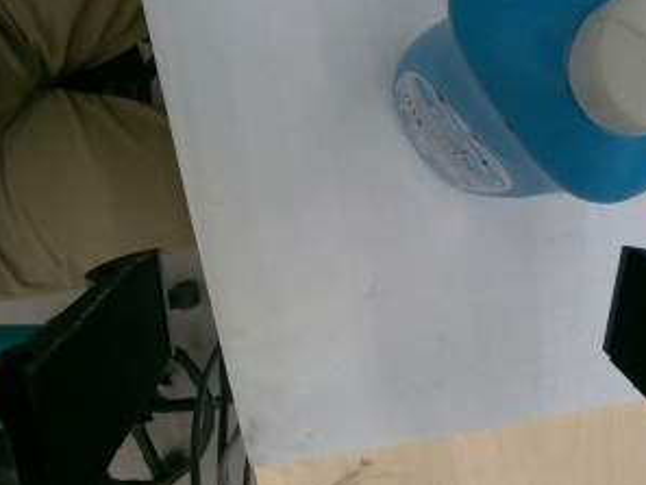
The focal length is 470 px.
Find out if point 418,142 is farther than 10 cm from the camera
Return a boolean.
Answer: True
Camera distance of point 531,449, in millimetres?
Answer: ~307 mm
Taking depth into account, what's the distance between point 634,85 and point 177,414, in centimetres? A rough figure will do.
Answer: ~104 cm
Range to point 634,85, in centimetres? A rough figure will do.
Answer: ~10 cm
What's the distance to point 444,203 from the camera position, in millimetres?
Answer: ~288 mm
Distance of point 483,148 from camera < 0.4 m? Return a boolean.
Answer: True
